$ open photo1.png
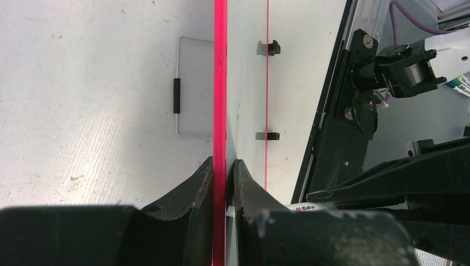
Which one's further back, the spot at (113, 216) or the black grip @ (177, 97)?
The black grip @ (177, 97)
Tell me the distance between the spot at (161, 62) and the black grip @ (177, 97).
55 mm
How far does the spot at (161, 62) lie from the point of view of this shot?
353 mm
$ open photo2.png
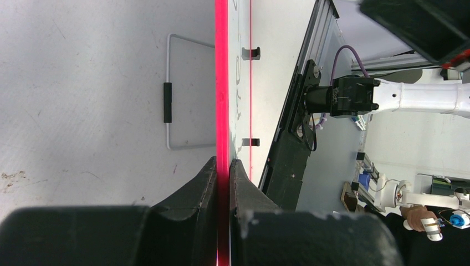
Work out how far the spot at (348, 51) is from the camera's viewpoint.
785 mm
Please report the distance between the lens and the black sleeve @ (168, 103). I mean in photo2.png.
315 mm
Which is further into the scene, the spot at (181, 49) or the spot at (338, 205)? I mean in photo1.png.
The spot at (181, 49)
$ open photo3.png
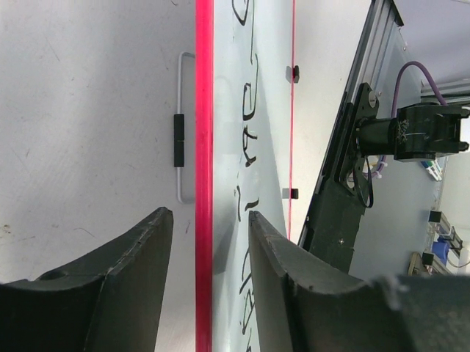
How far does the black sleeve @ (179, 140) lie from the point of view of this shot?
318 mm
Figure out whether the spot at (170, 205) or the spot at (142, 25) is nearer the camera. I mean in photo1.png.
The spot at (170, 205)
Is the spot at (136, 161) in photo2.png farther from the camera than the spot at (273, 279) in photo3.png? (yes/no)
Yes
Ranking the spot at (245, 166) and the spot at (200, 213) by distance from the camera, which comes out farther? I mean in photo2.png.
The spot at (245, 166)
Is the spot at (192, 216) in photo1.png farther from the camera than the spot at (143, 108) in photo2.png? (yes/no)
No
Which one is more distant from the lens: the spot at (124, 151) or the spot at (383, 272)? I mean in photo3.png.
The spot at (383, 272)
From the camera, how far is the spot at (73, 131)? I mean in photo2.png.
241 mm
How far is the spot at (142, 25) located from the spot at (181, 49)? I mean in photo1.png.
63 mm
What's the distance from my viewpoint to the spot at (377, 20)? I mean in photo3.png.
619 mm
